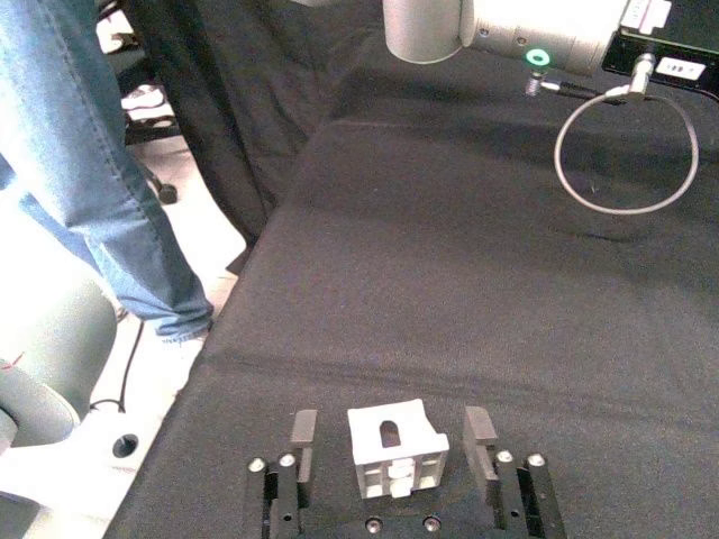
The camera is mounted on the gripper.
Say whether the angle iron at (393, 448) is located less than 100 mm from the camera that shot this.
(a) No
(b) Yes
a
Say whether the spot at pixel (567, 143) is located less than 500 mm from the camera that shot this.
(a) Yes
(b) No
a
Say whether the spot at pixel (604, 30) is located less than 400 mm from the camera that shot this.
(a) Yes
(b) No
a
